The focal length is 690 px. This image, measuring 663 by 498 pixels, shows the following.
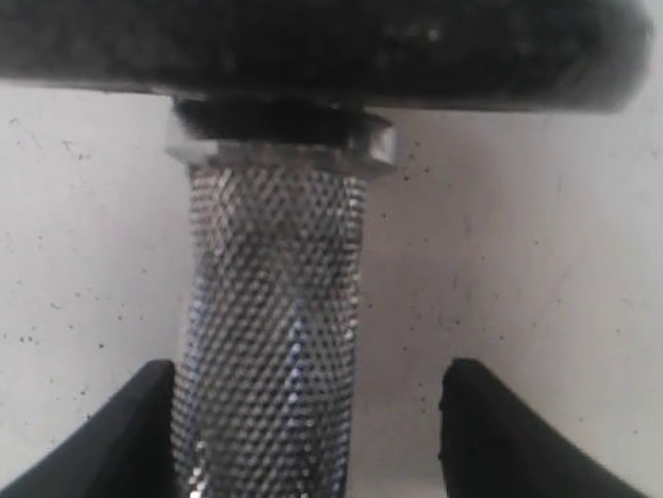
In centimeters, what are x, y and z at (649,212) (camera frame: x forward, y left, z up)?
(14.0, -6.2, 0.7)

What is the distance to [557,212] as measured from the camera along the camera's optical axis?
14.2cm

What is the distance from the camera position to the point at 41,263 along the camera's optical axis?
15.2 cm

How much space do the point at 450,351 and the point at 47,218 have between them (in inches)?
3.59

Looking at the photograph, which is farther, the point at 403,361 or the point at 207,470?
the point at 403,361

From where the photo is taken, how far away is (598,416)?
14.1 cm

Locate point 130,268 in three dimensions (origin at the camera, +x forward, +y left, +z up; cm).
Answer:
(14.9, 4.3, -0.4)

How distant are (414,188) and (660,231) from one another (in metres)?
0.048

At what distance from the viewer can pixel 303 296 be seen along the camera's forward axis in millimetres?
85

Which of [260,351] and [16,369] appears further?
[16,369]

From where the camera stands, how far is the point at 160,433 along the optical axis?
0.098 meters

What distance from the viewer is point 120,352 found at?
150mm

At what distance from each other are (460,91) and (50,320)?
0.118 m

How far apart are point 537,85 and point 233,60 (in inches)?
1.10

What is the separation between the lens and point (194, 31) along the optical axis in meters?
0.061

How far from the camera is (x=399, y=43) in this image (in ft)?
0.200

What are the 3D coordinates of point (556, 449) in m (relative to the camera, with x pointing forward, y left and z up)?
(0.089, -0.028, -0.025)

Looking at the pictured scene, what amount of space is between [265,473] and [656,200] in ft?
0.315

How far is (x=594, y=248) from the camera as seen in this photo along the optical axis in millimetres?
141

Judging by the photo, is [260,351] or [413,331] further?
[413,331]
